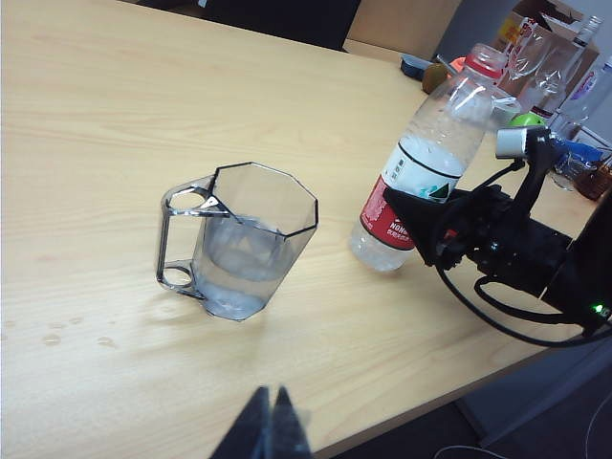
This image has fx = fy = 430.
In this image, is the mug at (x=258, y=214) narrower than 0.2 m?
yes
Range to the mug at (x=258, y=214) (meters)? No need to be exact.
approx. 0.34 m
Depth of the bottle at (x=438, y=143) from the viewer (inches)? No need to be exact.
approx. 15 in
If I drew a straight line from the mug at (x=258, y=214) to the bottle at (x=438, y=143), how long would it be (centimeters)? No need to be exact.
approx. 17 cm
